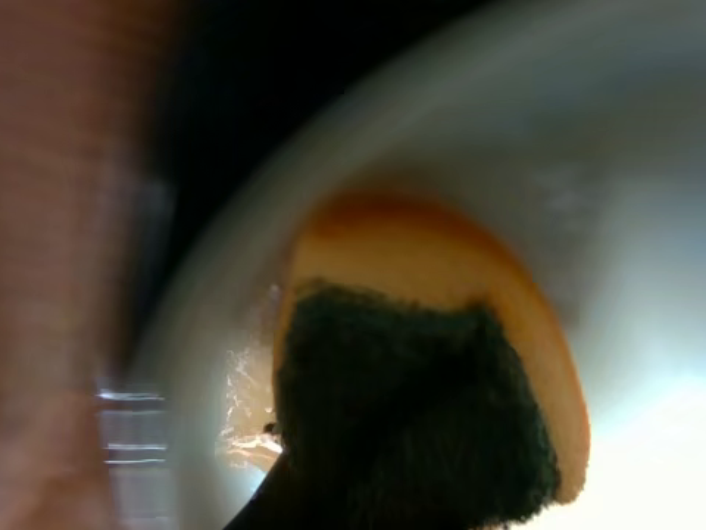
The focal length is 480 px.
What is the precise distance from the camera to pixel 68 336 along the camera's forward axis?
98mm

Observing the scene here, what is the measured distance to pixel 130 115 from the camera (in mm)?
77

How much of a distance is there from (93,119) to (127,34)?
15mm

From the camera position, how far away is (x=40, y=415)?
10.9 centimetres

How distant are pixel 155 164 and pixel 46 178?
0.065 ft

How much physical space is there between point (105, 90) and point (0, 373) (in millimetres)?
70

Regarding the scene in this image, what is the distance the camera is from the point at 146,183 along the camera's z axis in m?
0.083

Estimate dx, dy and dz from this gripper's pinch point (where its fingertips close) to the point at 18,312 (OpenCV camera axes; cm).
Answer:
(-6.6, -2.4, 0.0)

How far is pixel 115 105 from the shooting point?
0.076 meters

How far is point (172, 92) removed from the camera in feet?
0.247

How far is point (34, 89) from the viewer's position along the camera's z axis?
0.076m

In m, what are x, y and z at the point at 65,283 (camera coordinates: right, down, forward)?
(-0.056, 0.004, 0.092)

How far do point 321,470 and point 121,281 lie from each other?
55 mm

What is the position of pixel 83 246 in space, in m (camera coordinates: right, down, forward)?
(-0.050, -0.003, 0.088)

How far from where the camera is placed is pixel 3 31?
0.237 feet

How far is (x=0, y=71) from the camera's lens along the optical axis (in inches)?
2.94

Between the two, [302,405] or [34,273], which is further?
[34,273]

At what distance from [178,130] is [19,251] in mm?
41

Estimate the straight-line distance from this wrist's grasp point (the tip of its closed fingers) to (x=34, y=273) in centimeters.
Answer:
6.8

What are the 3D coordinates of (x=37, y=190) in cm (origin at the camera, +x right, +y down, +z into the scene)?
(-5.6, -1.3, 8.3)

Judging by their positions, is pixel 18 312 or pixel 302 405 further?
pixel 18 312
